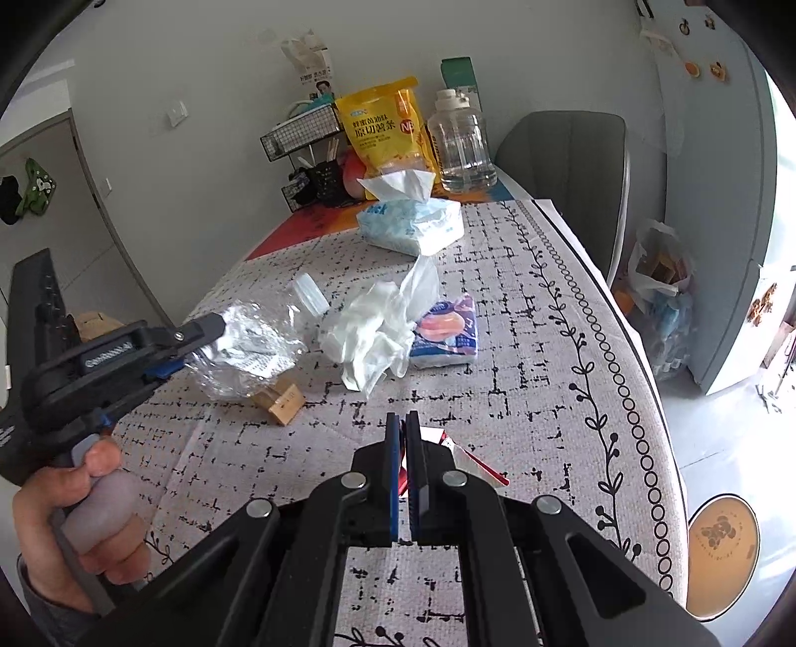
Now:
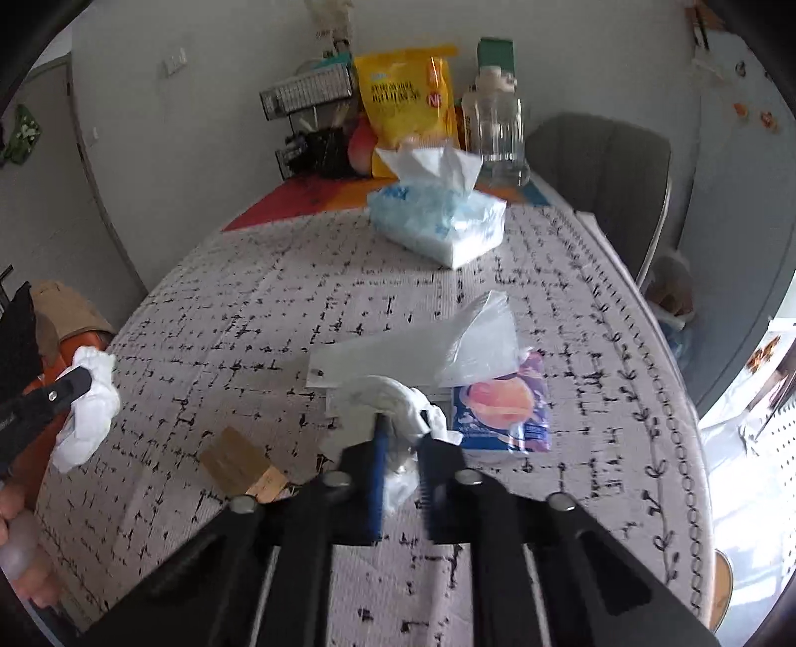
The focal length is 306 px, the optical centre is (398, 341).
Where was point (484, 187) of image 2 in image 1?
[456, 194]
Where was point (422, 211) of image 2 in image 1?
[396, 220]
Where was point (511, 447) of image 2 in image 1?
[447, 352]
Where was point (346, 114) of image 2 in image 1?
[337, 148]
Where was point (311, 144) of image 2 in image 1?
[312, 178]
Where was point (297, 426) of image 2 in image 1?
[312, 369]
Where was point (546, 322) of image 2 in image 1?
[490, 282]
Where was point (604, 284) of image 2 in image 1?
[547, 249]
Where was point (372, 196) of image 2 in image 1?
[360, 215]
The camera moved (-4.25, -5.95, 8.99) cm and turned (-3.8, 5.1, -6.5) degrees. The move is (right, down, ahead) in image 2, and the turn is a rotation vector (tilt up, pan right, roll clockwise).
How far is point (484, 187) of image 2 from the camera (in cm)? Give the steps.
Match in image 1: (456, 194)
Lens distortion: too large to triangulate
Depth by eye ≈ 47.4 cm
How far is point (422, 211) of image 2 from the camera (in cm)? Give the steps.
Match in image 1: (396, 220)
Lens distortion: too large to triangulate
Depth by eye ≈ 29.5 cm
